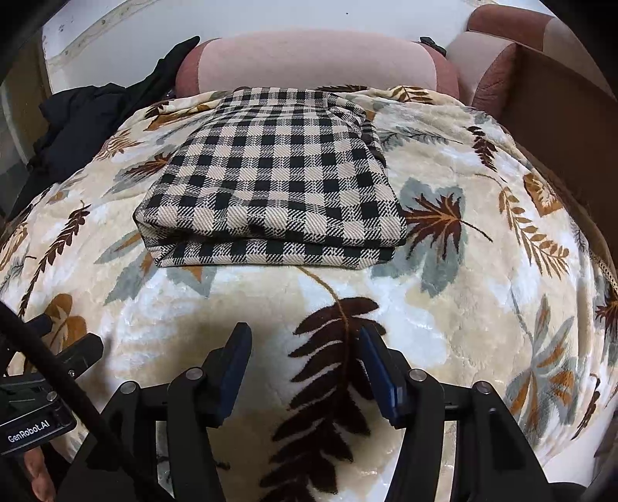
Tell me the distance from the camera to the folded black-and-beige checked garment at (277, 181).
about 18.5 centimeters
